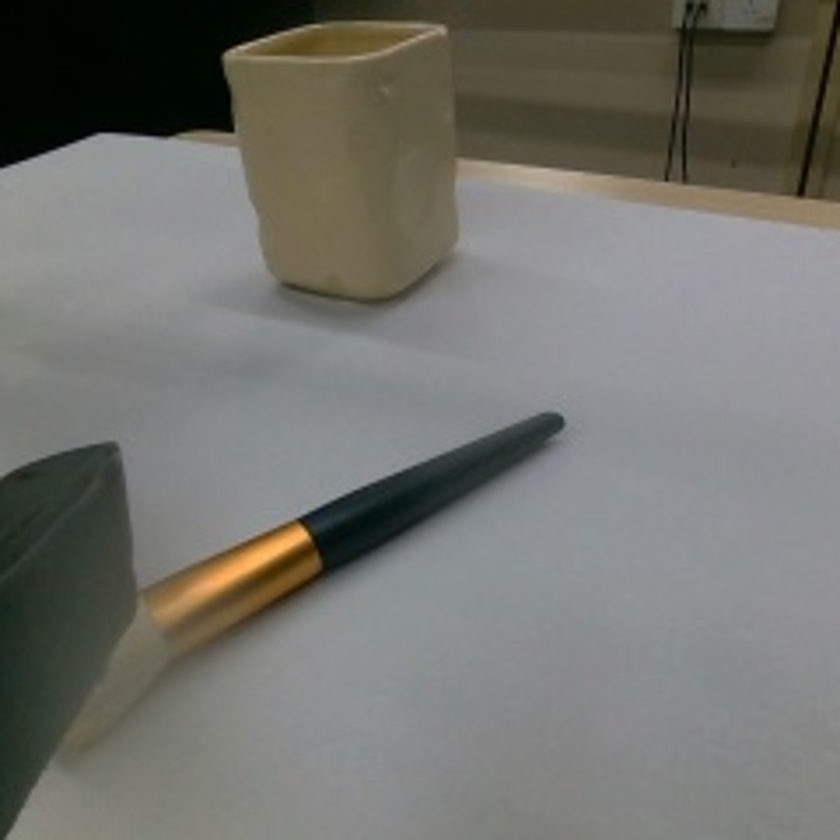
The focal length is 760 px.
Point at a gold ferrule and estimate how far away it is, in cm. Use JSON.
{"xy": [222, 589], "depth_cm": 20.3}
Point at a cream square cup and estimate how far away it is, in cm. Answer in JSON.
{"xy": [341, 85], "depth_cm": 29.8}
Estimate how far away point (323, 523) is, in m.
0.219
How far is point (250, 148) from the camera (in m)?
0.335
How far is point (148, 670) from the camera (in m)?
0.187
